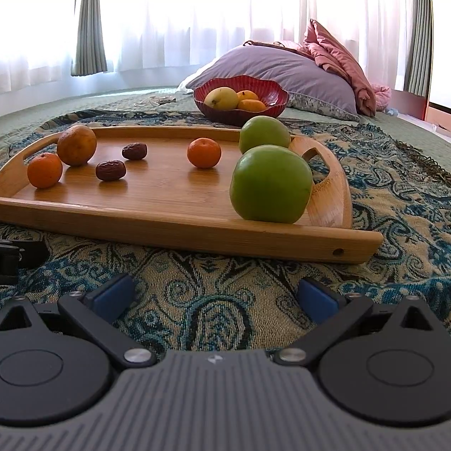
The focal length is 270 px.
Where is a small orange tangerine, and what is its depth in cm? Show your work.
Position in the image: (204, 153)
Opposite edges: (186, 153), (221, 153)
Apparent size = 221 - 186 = 35 px
True size ≈ 3.6 cm
Distance from the camera = focal length * true size / apparent size = 270 * 3.6 / 35 = 27.8 cm
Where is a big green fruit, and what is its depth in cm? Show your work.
Position in the image: (271, 180)
Opposite edges: (231, 180), (312, 187)
Apparent size = sqrt((312 - 231)^2 + (187 - 180)^2) = 81 px
True size ≈ 5.3 cm
Distance from the camera = focal length * true size / apparent size = 270 * 5.3 / 81 = 17.7 cm
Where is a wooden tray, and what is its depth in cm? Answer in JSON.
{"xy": [166, 202], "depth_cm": 22.1}
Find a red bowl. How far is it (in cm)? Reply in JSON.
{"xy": [269, 92], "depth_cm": 59.2}
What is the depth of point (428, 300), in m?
0.11
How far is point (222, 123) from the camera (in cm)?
52.9
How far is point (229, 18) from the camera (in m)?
1.31
